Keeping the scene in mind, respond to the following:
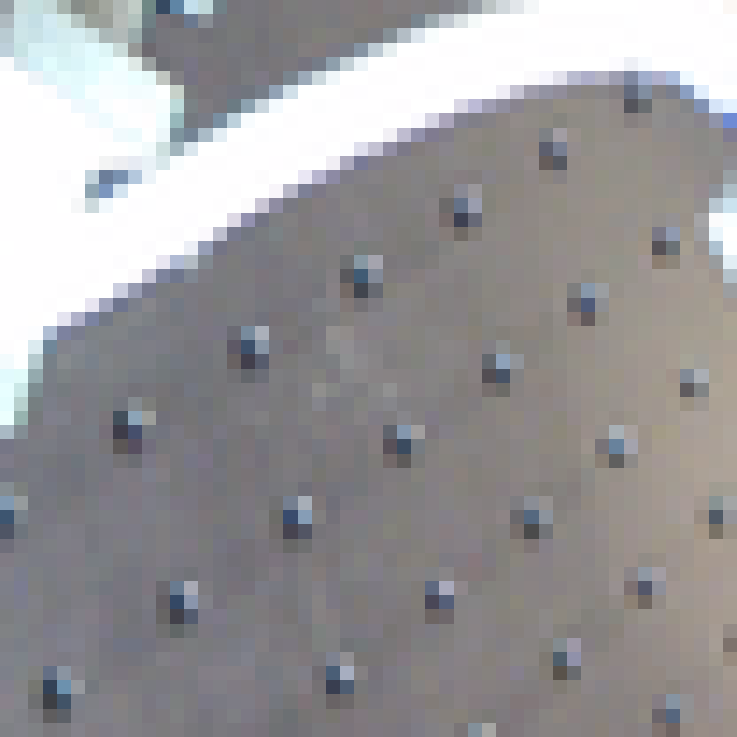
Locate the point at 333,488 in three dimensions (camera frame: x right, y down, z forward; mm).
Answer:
(-6, 16, 263)

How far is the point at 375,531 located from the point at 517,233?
0.05 m

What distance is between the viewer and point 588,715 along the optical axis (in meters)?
0.30

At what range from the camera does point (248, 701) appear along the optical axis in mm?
255

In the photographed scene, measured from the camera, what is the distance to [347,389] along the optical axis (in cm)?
26.4

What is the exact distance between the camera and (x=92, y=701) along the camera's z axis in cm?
23.8

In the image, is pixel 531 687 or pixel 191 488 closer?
pixel 191 488

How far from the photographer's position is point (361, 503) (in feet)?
0.87

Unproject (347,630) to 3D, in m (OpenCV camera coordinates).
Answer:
(-0.004, 0.035, 0.266)

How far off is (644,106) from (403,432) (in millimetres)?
77

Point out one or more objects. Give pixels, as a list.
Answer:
- cable (290, 162)

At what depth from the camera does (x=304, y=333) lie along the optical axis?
258 mm

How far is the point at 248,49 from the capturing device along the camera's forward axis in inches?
9.75

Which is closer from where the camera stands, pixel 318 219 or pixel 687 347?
pixel 318 219

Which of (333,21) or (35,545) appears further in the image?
(333,21)

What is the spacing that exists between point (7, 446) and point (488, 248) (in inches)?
3.89

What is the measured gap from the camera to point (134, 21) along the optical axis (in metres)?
0.23

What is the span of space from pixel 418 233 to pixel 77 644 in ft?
0.28
